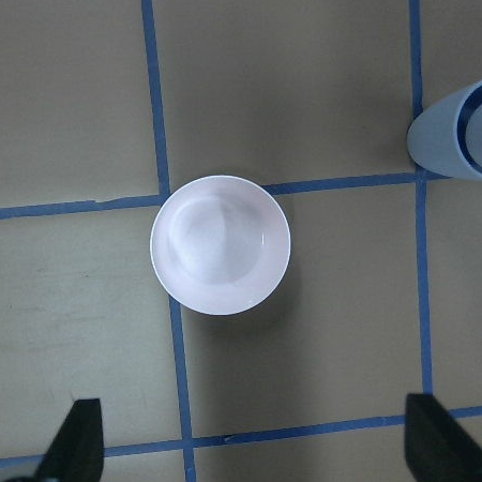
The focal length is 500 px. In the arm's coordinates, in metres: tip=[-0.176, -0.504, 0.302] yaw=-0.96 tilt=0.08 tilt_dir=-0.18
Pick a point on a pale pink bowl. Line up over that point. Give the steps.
Pale pink bowl: at (222, 243)
Where the gripper would land: (209, 271)
Error right in the image ≈ 0.012 m
Error up in the image ≈ 0.026 m
Image right, in the arm's axes = (cos(yaw), sin(yaw)) = (cos(-0.96), sin(-0.96)) = (0.574, -0.819)
Image up, in the arm's axes = (-sin(yaw), cos(yaw)) = (0.819, 0.574)
Move = error right * image right + error up * image up = 0.012 * (0.574, -0.819) + 0.026 * (0.819, 0.574) = (0.028, 0.005) m
Goal = tip + move = (-0.176, -0.504) + (0.028, 0.005) = (-0.148, -0.499) m
Distance to move = sqrt(0.028^2 + 0.005^2) = 0.028 m
Already lined up (within 0.02 m)? 0.028 >= 0.02, so no
